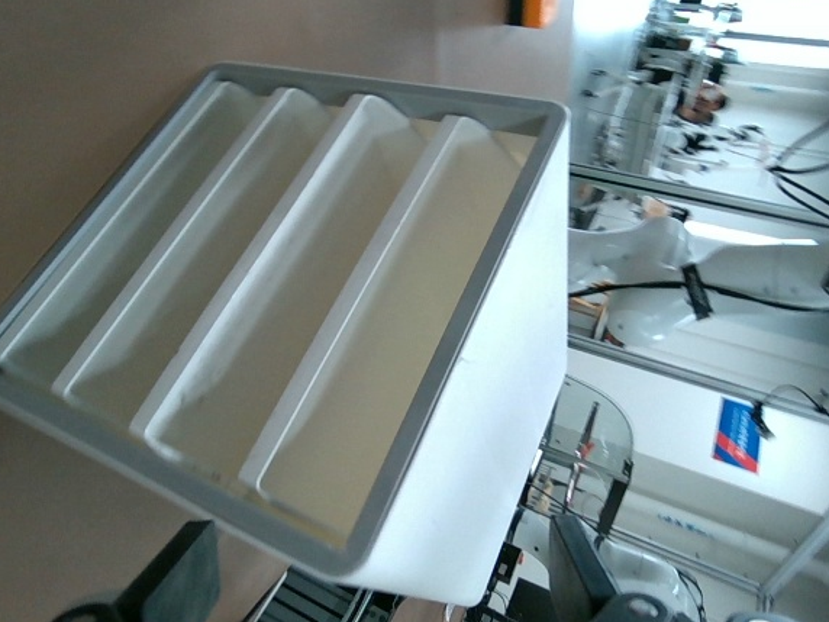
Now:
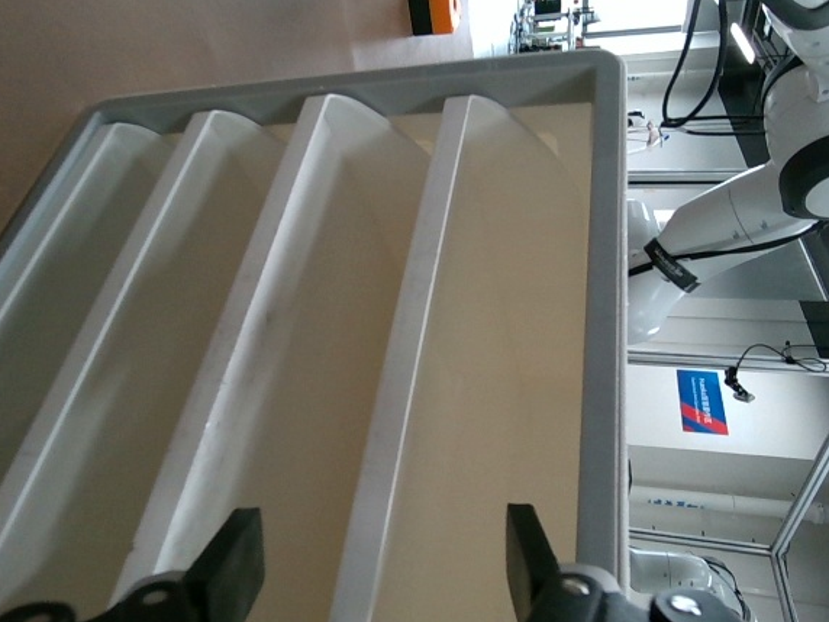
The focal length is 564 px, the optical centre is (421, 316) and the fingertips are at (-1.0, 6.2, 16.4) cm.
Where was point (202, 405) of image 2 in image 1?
[233, 283]
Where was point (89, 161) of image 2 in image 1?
[202, 105]
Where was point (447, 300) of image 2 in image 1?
[416, 252]
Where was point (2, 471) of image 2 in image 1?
[114, 295]
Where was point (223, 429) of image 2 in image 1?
[245, 303]
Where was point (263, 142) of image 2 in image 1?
[320, 116]
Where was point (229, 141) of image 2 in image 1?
[297, 111]
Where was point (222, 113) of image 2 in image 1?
[297, 91]
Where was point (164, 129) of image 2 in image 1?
[257, 92]
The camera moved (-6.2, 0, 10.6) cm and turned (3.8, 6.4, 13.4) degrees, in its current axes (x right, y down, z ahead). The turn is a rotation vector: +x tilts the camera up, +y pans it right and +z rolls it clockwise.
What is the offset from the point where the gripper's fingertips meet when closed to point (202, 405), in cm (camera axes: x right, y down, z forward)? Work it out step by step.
Same point in image 1: (233, 283)
Lens distortion: small
Corrected for the turn = (233, 283) rotated by (-3.8, -6.4, -13.4) degrees = (162, 374)
Shift in x = 162 - 202 = -40 px
Pixels from centre = 162 - 421 = -259 px
Depth = (focal length × move right - pixels from centre × move ahead) / shift = (564 × (-6.2) - (-259) × 10.6) / (-40) = (-3496.8 - (-2745.4)) / (-40) = -751.4 / (-40) = 18.8 cm
Right of the camera = (x - centre x) × depth / focal length = (202 - 421) × 18.8 / 564 = -7.3 cm
Down from the camera = (y - centre y) × depth / focal length = (405 - 316) × 18.8 / 564 = 3.0 cm
Offset = (right, down, depth) - fingertips = (-7.3, 3.0, 18.8) - (-1.0, 6.2, 16.4) = (-6.3, -3.2, 2.4) cm
Between the fingers? no
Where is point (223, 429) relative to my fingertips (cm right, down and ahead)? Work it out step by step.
Same point in image 1: (245, 303)
Lens distortion: small
Corrected for the turn = (245, 303) rotated by (-3.8, -6.4, -13.4) degrees = (179, 391)
Shift in x = 179 - 223 = -44 px
Pixels from centre = 179 - 421 = -242 px
Depth = (focal length × move right - pixels from centre × move ahead) / shift = (564 × (-6.2) - (-242) × 10.6) / (-44) = (-3496.8 - (-2565.2)) / (-44) = -931.6 / (-44) = 21.2 cm
Right of the camera = (x - centre x) × depth / focal length = (223 - 421) × 21.2 / 564 = -7.4 cm
Down from the camera = (y - centre y) × depth / focal length = (429 - 316) × 21.2 / 564 = 4.2 cm
Offset = (right, down, depth) - fingertips = (-7.4, 4.2, 21.2) - (-1.0, 6.2, 16.4) = (-6.4, -2.0, 4.8) cm
Between the fingers? no
